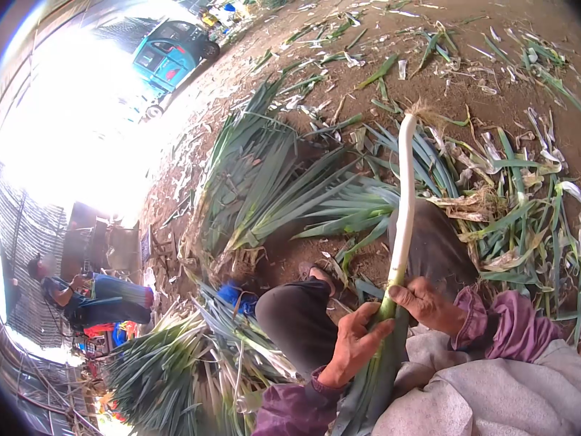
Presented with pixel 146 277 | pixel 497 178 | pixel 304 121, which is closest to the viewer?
pixel 497 178

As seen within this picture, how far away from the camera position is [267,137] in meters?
1.039

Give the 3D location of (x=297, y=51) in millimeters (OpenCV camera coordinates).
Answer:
(35, -1562, 1675)

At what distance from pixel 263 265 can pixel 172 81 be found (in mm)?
4681

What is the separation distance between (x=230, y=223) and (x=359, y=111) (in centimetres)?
88.0

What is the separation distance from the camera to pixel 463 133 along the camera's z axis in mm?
684

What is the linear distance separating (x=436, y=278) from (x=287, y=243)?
74.5 centimetres

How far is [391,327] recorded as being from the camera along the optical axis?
26.8 centimetres

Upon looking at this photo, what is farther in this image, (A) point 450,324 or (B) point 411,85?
(B) point 411,85

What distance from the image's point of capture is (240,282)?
3.444ft

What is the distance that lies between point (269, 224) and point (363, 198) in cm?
43.6

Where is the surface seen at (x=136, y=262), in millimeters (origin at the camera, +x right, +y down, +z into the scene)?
(-2089, 573, 2460)

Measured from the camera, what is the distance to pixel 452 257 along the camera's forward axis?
0.310m

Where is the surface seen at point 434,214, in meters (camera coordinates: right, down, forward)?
(0.266, -0.008, 0.352)

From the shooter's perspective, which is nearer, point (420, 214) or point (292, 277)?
point (420, 214)

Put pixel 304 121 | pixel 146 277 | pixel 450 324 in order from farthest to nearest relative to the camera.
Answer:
1. pixel 146 277
2. pixel 304 121
3. pixel 450 324

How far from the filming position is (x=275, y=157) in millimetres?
1041

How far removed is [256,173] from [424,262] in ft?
2.863

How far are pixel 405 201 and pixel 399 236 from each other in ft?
0.172

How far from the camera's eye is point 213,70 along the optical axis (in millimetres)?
3132

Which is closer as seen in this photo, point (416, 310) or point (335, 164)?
point (416, 310)

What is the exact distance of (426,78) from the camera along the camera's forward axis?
0.850m

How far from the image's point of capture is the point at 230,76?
2.449 meters
